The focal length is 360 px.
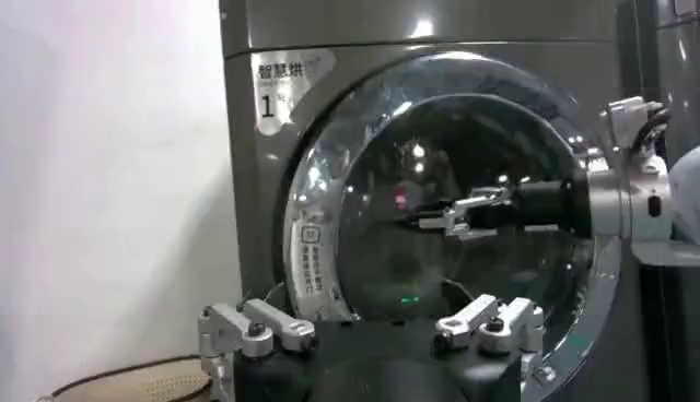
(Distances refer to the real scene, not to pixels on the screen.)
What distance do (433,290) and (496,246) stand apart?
122 mm

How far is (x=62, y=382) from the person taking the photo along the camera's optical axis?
3.712 feet

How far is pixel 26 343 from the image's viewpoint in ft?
3.67

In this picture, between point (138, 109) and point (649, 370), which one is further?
point (138, 109)

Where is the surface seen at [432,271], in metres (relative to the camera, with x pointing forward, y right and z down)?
(0.559, 0.126, 0.102)

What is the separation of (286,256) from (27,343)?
1.16 metres

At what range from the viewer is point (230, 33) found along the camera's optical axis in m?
0.54

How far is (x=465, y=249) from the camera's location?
56.5cm

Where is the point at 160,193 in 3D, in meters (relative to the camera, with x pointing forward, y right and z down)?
(1.195, -0.634, -0.039)

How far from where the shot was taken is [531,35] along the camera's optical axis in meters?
0.58

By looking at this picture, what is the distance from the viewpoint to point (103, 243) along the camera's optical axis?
1.17 meters

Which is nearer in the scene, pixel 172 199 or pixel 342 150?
pixel 342 150

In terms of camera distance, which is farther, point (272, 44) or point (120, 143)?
point (120, 143)

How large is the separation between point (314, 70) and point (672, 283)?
702 mm

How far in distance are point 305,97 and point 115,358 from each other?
1145 millimetres

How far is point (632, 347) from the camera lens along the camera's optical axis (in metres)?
0.62

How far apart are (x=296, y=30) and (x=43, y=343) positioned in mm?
1275

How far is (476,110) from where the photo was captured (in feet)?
1.78

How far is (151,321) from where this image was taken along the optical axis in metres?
1.18

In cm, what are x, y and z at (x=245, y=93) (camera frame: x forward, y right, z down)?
(52.9, -15.5, -16.5)

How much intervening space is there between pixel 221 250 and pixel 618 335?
1086 millimetres
